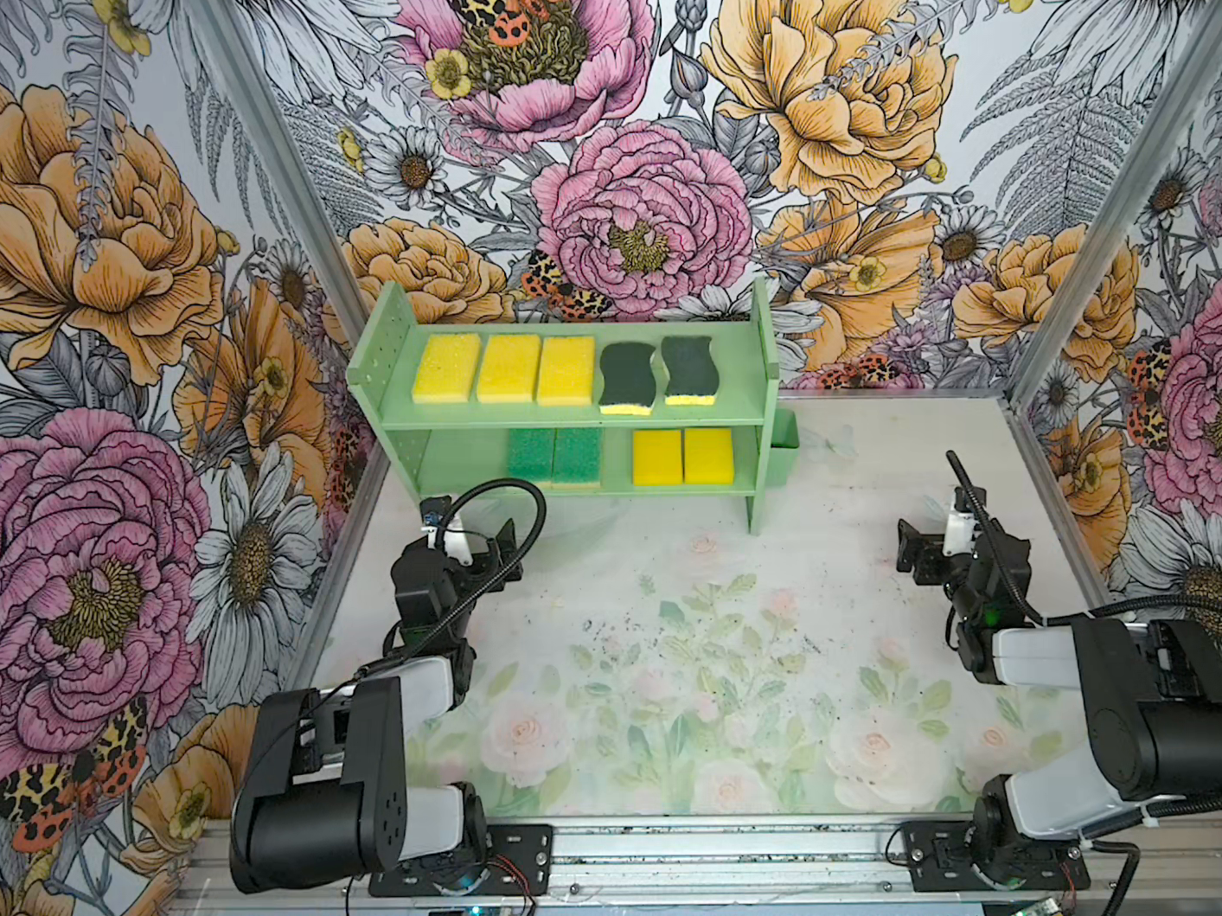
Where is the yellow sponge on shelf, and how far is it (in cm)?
(708, 452), 96.2 cm
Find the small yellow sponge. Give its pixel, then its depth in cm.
(656, 452), 96.0 cm
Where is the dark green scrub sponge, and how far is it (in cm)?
(693, 381), 84.6 cm
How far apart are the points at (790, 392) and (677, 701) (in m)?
0.667
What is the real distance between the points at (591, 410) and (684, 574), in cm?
31.5
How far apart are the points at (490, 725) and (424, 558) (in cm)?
27.6
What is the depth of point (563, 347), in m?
0.896
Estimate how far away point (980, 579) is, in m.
0.755
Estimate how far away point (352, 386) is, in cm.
77.2
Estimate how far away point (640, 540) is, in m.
1.043
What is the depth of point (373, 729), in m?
0.458
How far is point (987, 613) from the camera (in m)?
0.747
